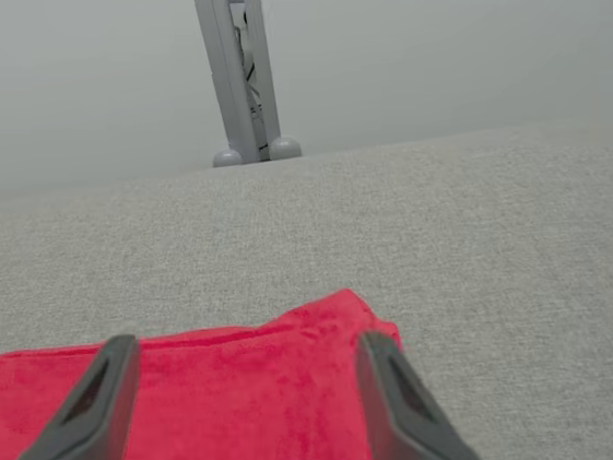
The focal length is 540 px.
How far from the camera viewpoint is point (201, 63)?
0.597m

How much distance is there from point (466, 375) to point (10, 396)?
0.635 feet

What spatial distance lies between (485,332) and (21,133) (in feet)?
1.986

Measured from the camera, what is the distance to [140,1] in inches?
21.80

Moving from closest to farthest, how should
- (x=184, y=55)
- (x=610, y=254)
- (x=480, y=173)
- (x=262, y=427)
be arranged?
(x=262, y=427)
(x=610, y=254)
(x=480, y=173)
(x=184, y=55)

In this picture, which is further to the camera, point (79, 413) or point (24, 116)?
point (24, 116)

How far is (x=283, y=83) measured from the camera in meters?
0.619

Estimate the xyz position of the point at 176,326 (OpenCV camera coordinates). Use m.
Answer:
(-0.061, 0.046, 0.249)

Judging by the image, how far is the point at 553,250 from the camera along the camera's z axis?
267mm

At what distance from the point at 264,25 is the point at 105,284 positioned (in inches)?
15.48

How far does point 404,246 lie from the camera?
0.282m

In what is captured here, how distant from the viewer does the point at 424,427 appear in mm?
84

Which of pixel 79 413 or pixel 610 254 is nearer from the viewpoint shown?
pixel 79 413

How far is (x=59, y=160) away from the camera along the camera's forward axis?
656mm

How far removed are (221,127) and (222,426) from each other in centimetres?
48.8

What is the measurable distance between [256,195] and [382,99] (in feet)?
1.090

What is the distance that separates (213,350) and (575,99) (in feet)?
1.836

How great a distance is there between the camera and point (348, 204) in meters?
0.323

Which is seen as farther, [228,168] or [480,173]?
[228,168]

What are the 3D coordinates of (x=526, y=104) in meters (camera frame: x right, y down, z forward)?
(0.242, -0.139, 0.637)

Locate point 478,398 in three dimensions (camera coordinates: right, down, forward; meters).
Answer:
(0.064, 0.063, 0.207)

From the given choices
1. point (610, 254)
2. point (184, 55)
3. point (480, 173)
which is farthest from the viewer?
point (184, 55)

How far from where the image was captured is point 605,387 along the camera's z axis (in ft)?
0.677
